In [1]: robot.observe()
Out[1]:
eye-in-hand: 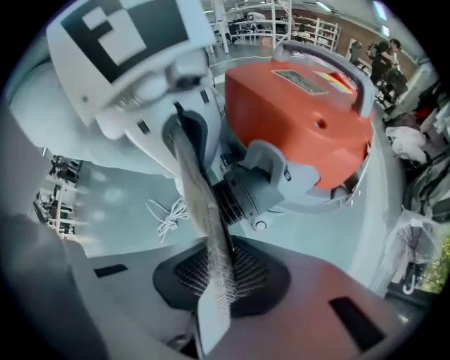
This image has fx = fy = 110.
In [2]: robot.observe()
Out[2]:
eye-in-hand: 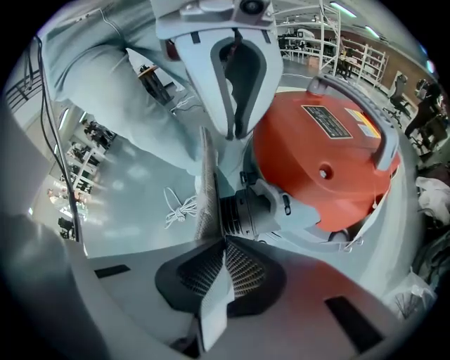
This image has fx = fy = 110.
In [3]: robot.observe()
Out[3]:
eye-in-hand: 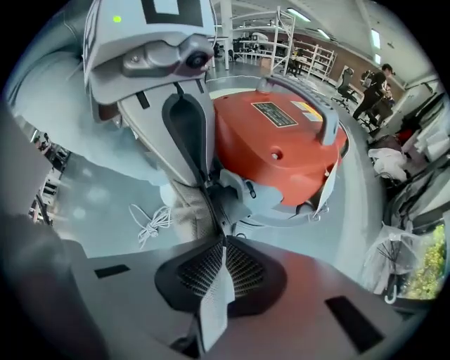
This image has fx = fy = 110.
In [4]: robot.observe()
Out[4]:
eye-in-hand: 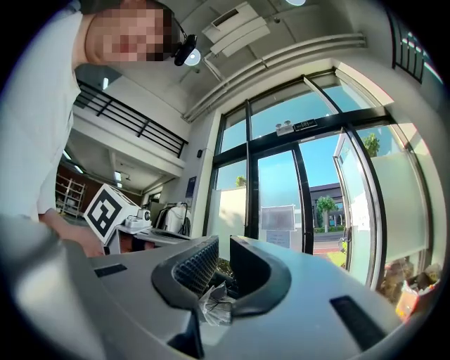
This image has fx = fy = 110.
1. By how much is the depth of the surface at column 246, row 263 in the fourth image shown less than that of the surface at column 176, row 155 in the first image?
0.025m
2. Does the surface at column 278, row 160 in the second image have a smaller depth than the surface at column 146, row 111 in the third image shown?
no
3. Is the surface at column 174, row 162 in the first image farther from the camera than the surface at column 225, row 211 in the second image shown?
no
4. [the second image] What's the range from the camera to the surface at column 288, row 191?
about 0.112m
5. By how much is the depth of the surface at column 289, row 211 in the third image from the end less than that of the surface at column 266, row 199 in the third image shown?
0.032m
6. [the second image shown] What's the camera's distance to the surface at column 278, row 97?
about 0.115m
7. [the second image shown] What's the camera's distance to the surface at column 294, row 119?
about 0.096m
